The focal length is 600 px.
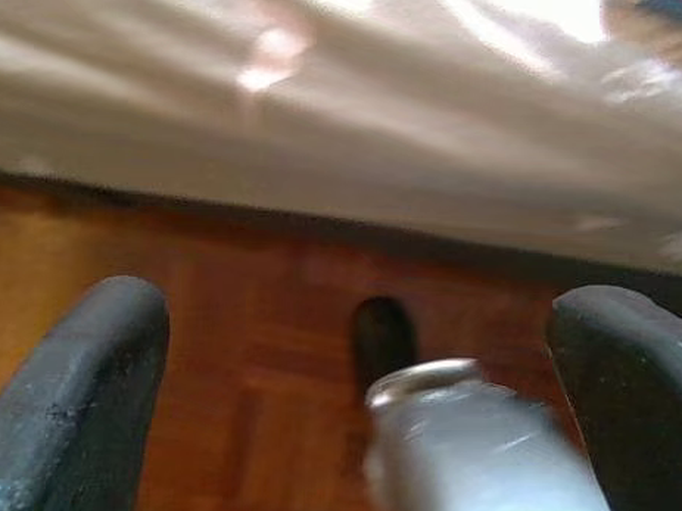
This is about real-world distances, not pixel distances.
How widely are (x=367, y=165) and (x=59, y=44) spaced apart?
0.510 feet

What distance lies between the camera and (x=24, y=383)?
6.4cm

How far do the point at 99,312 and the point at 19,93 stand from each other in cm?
26.6

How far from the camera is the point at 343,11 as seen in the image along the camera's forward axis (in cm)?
24.7

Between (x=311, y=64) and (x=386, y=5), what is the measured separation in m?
0.039

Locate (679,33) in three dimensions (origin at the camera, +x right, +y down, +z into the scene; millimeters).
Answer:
(135, -89, 241)

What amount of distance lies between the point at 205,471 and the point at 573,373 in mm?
641

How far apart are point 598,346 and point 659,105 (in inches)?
8.07

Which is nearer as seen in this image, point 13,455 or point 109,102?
point 13,455

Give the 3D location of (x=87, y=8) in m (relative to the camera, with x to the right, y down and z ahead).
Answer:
(-0.111, -0.108, 0.255)

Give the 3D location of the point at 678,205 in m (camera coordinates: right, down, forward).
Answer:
(0.165, -0.024, 0.292)

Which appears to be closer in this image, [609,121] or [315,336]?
[609,121]

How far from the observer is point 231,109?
278 millimetres

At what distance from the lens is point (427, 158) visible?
0.940ft

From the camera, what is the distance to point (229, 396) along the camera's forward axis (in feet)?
2.190

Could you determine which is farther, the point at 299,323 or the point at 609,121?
the point at 299,323

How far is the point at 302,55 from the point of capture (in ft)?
0.841

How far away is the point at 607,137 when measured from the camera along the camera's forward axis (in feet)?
0.865

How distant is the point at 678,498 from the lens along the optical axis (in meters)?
0.068

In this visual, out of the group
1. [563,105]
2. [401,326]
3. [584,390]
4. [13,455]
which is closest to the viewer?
[13,455]

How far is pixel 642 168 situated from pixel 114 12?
0.808ft

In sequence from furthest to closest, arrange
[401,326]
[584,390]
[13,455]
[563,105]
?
[401,326] > [563,105] > [584,390] > [13,455]

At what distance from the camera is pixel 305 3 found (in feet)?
0.810
